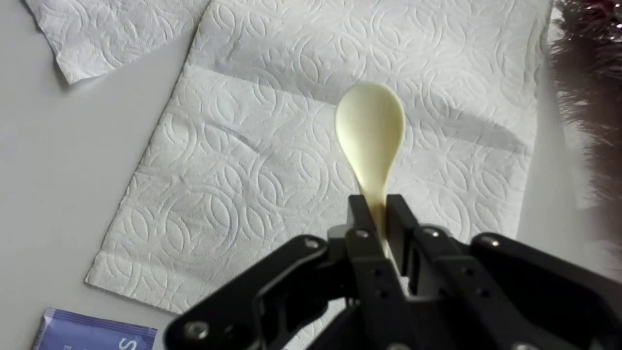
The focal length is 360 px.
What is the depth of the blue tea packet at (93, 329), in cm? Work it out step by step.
Physical size: about 7.4 cm
Edges: (40, 329), (155, 329)
Size in the image = 155 - 40 = 115 px
Distance from the camera = focal length * physical size / size in the image = 360 * 7.4 / 115 = 23.2 cm
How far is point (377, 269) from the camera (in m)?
0.10
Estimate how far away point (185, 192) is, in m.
0.26
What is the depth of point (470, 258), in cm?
10.4
